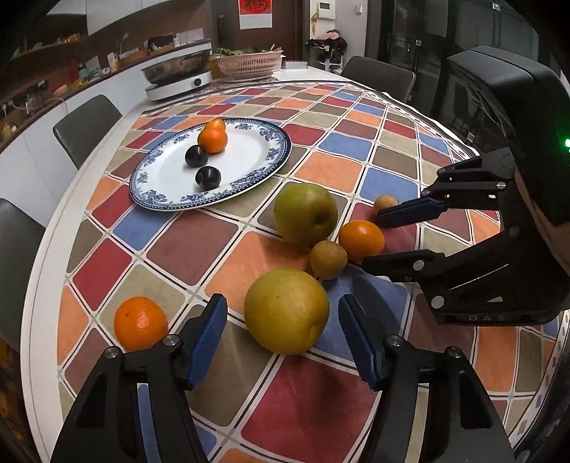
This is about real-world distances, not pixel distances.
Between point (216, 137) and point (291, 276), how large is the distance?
221 millimetres

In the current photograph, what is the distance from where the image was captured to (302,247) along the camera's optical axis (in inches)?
6.72

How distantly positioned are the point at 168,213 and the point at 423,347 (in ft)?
0.843

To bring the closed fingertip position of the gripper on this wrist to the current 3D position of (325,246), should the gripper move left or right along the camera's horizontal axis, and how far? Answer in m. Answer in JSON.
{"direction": "right", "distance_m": 0.029}

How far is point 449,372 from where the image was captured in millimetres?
50

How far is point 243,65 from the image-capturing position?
20.34 inches

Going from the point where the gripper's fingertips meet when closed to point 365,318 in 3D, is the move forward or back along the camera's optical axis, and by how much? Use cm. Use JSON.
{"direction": "back", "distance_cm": 4.2}

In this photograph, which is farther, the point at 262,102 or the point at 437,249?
the point at 262,102

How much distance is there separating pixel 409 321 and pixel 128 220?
0.285 metres

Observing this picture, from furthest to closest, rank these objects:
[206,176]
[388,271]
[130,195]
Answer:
[130,195] → [206,176] → [388,271]

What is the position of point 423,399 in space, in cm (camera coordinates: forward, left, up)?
(9.6, -9.6, -10.7)

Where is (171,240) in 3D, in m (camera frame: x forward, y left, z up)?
(0.183, 0.101, 0.002)

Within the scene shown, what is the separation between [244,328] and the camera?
137 mm

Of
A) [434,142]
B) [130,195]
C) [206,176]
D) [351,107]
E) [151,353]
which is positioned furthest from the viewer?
[351,107]

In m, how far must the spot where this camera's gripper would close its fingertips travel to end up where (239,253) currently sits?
0.060

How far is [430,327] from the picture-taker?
0.421 ft

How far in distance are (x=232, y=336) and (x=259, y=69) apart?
2.462 feet

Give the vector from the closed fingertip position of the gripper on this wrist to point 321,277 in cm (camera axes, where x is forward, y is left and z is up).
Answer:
(1.9, -2.7, 1.0)

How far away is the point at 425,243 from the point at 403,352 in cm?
14.8

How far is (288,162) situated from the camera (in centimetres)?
25.1

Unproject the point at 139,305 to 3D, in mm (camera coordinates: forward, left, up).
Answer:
(114, 91, -40)

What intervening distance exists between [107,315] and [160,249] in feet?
0.262

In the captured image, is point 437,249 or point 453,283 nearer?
point 453,283

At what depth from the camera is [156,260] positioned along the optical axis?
17.0 centimetres

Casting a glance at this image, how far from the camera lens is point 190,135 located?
11.83 inches

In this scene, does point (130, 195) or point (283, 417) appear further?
point (130, 195)

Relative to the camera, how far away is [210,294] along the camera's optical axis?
15.1 cm
